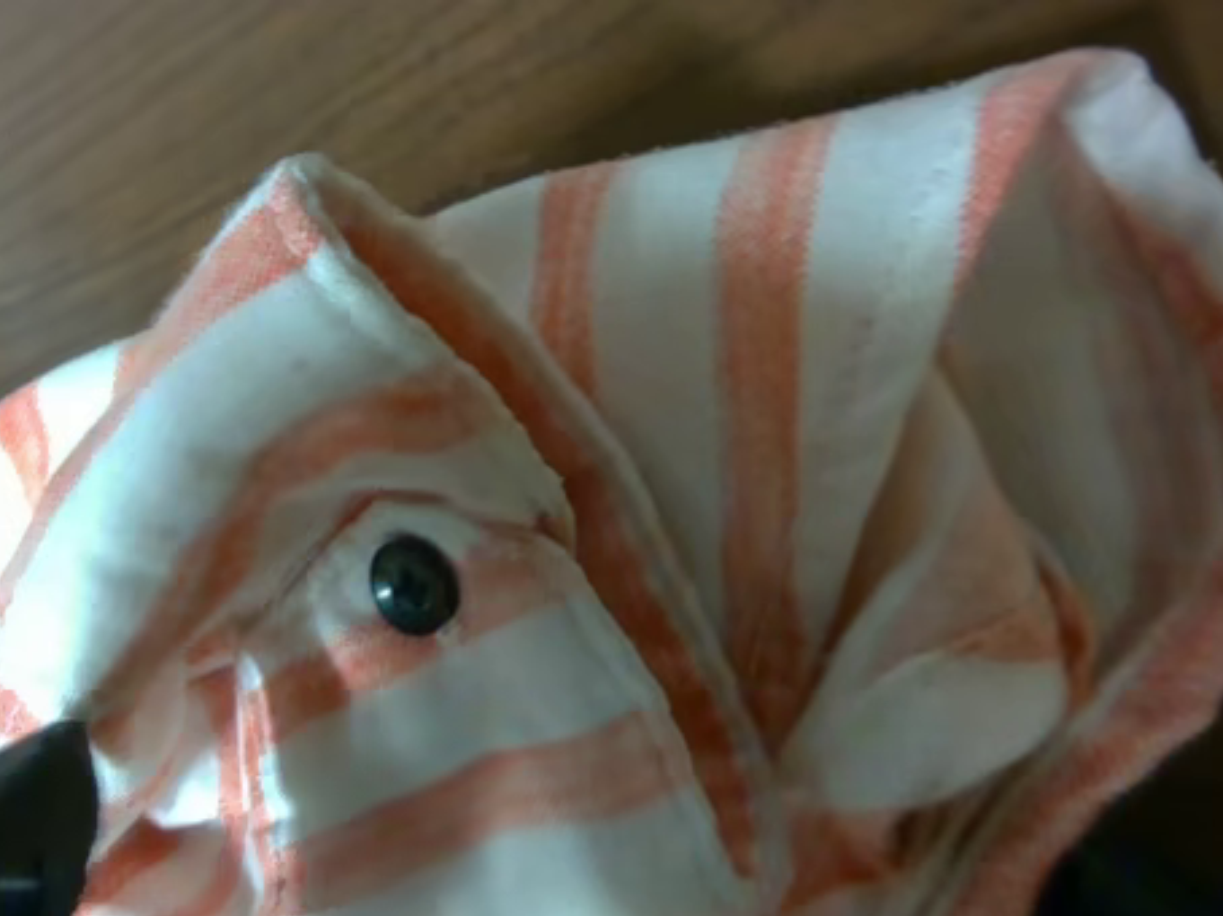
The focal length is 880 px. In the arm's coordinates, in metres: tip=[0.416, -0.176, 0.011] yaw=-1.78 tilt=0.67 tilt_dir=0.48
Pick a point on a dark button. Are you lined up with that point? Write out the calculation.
Dark button: at (410, 585)
Where the gripper would land if lowered straight down: (512, 801)
Error right in the image ~ -0.008 m
Error up in the image ~ 0.023 m
Image right, in the arm's axes = (cos(yaw), sin(yaw)) = (cos(-1.78), sin(-1.78)) = (-0.208, -0.978)
Image up, in the arm's axes = (-sin(yaw), cos(yaw)) = (0.978, -0.208)
Move = error right * image right + error up * image up = -0.008 * (-0.208, -0.978) + 0.023 * (0.978, -0.208) = (0.024, 0.003) m
Target = tip + move = (0.416, -0.176) + (0.024, 0.003) = (0.440, -0.173) m
Length of the move = sqrt(0.024**2 + 0.003**2) = 0.024 m
Lined up (within 0.02 m)? 0.024 >= 0.02, so no
